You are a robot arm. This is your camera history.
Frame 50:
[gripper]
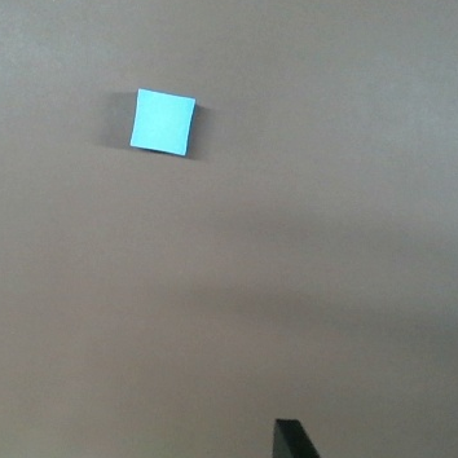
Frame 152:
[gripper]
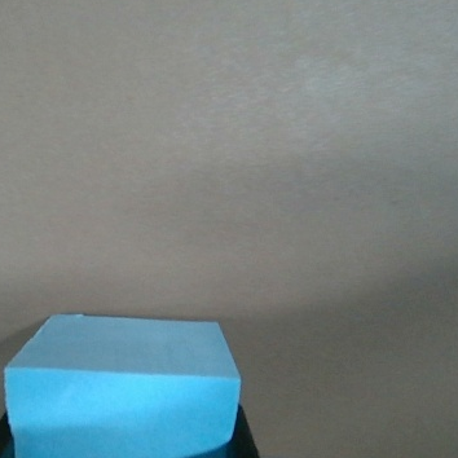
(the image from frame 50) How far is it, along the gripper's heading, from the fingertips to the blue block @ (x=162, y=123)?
I'd say 38.3cm.
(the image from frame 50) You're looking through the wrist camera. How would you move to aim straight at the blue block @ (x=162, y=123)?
Jog 1.4cm to the right and 17.1cm up.
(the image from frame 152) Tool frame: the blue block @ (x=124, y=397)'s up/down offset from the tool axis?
Should be 2.9cm up.
